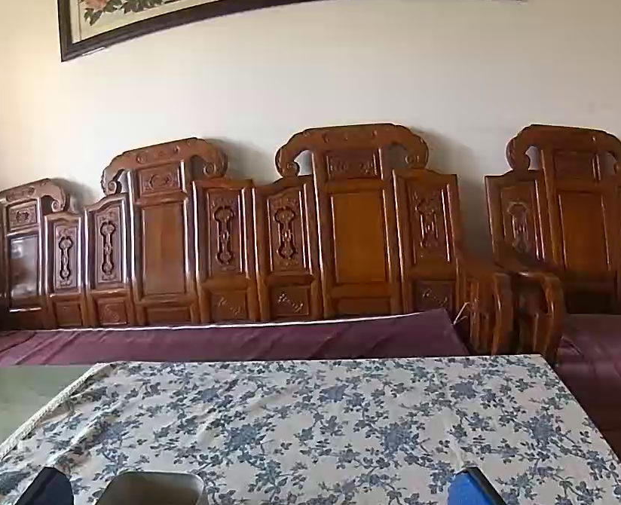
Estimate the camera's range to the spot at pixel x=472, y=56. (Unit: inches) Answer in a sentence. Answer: The distance between the lens and the spot at pixel x=472, y=56 is 59.0in.
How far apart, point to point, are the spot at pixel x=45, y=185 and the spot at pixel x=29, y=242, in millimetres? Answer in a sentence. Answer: The spot at pixel x=45, y=185 and the spot at pixel x=29, y=242 are 263mm apart.
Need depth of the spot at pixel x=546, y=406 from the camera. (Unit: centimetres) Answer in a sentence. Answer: The camera sees the spot at pixel x=546, y=406 at a depth of 67.1cm.
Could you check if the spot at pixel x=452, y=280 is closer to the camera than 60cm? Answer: no
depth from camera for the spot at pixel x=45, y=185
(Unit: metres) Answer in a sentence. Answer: The spot at pixel x=45, y=185 has a depth from the camera of 1.752m.
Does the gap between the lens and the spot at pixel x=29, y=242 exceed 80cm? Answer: yes
